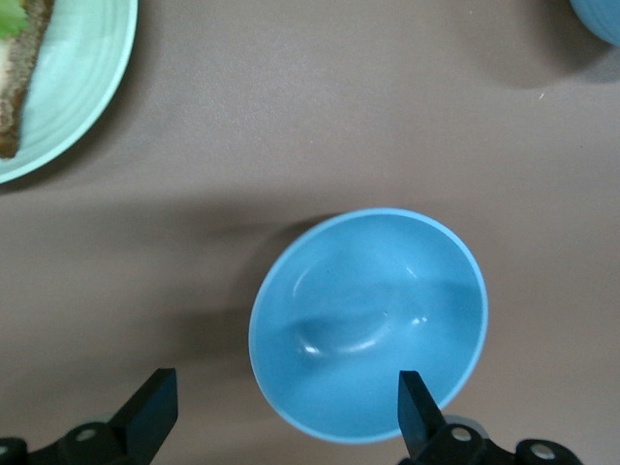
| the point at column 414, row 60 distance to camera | 23.2 cm |
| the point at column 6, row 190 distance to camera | 20.0 cm |
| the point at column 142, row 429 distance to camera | 12.1 cm |
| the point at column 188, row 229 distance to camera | 22.4 cm |
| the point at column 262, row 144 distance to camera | 22.3 cm |
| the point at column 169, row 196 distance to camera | 21.8 cm |
